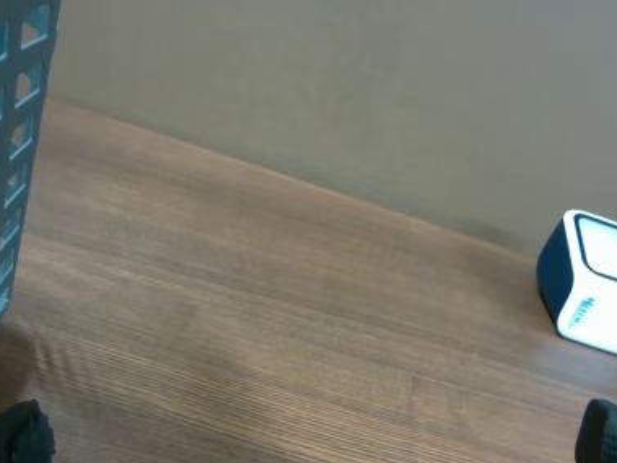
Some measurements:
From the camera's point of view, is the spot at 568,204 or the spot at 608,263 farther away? The spot at 568,204
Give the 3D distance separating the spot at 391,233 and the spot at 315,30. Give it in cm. 23.5 cm
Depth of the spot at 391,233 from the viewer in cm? 58.5 cm
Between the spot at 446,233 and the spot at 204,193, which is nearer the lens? The spot at 204,193
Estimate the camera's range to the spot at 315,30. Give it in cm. 57.1 cm
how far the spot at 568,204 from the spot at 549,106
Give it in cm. 12.5 cm
